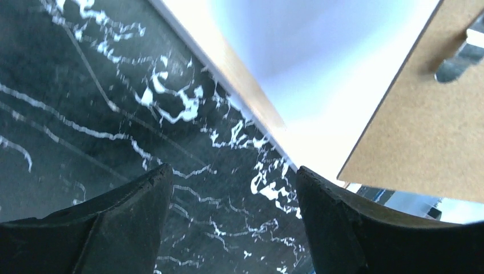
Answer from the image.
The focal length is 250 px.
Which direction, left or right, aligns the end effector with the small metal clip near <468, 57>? Right
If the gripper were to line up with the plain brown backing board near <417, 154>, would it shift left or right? Right
